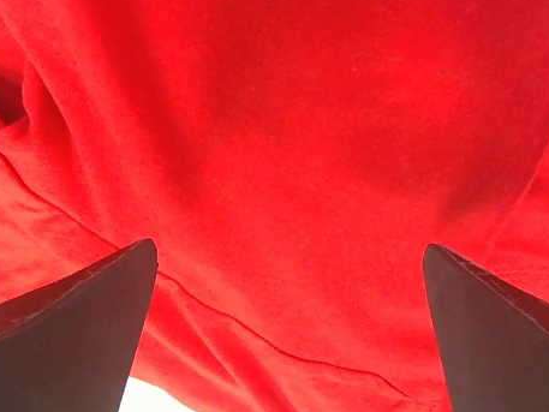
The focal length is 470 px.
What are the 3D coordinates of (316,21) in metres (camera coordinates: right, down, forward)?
(0.011, -0.050, 0.125)

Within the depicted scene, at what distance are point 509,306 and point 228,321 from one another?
0.14 meters

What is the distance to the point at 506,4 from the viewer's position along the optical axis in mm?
113

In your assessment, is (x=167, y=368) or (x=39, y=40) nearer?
(x=39, y=40)

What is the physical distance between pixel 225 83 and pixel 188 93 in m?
0.01

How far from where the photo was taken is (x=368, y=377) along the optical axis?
208mm

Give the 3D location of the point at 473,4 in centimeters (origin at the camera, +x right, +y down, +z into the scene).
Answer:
(5.1, -5.1, 11.4)

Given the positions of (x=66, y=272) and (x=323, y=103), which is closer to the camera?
(x=323, y=103)

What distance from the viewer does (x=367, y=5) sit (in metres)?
0.12

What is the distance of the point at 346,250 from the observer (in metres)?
0.17

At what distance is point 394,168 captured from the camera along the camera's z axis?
147 mm

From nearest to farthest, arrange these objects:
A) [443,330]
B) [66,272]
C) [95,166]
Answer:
[443,330] → [95,166] → [66,272]

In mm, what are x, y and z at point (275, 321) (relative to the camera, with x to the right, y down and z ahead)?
(1, 48, 199)

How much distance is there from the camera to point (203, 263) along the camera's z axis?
186mm

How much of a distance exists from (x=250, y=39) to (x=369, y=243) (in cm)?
8.1

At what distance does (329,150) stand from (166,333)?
12.0 centimetres

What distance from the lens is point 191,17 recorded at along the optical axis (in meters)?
0.13

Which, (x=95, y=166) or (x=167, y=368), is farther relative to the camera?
(x=167, y=368)

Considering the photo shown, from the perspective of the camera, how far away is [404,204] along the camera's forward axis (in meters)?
0.15

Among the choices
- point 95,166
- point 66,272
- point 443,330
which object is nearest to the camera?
point 443,330

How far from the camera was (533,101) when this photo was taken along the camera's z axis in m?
0.12

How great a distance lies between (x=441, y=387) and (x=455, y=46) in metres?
0.14

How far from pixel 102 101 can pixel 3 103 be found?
0.145 ft
